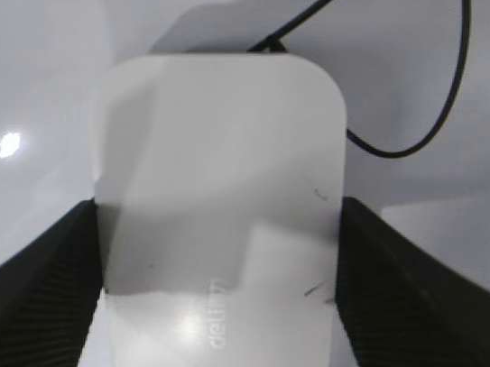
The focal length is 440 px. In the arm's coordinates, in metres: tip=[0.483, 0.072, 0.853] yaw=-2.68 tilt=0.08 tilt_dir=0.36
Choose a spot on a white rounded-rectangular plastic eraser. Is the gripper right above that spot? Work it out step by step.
White rounded-rectangular plastic eraser: at (223, 196)
Going straight down, the gripper lands at: (215, 226)
Offset right in the picture ≈ 0.003 m
Offset up in the picture ≈ 0.014 m
Picture right, in the arm's axes = (cos(yaw), sin(yaw)) = (cos(-2.68), sin(-2.68)) = (-0.895, -0.445)
Picture up, in the arm's axes = (-sin(yaw), cos(yaw)) = (0.445, -0.895)
Move = offset right · picture right + offset up · picture up = 0.003 · (-0.895, -0.445) + 0.014 · (0.445, -0.895) = (0.004, -0.014) m
New position = tip + move = (0.483, 0.072) + (0.004, -0.014) = (0.487, 0.058) m
Distance to move = √(0.004² + (-0.014)²) = 0.015 m
Lined up (within 0.02 m)? 0.015 < 0.02, so yes
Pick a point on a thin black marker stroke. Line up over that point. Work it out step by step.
Thin black marker stroke: at (448, 108)
Going straight down, the gripper lands at: (215, 226)
Offset right in the picture ≈ 0.068 m
Offset up in the picture ≈ 0.025 m
Picture right, in the arm's axes = (cos(yaw), sin(yaw)) = (cos(-2.68), sin(-2.68)) = (-0.895, -0.445)
Picture up, in the arm's axes = (-sin(yaw), cos(yaw)) = (0.445, -0.895)
Move = offset right · picture right + offset up · picture up = 0.068 · (-0.895, -0.445) + 0.025 · (0.445, -0.895) = (-0.050, -0.053) m
New position = tip + move = (0.483, 0.072) + (-0.050, -0.053) = (0.433, 0.019) m
Distance to move = √((-0.050)² + (-0.053)²) = 0.073 m
Lined up before the move (within 0.02 m)? 0.073 ≥ 0.02, so no
